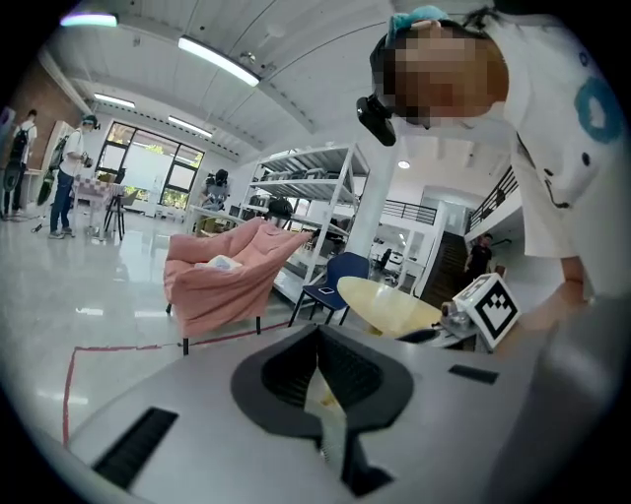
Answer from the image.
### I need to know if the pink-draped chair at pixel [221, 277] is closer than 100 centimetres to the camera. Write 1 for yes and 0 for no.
1

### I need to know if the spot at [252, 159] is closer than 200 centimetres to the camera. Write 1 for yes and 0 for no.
0

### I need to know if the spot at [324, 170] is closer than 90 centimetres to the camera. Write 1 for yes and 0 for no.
0

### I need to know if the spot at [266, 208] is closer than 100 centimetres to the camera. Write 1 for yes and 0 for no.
0

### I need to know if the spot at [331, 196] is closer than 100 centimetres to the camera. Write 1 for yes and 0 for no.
0

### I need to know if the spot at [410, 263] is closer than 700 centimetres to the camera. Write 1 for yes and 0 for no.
1

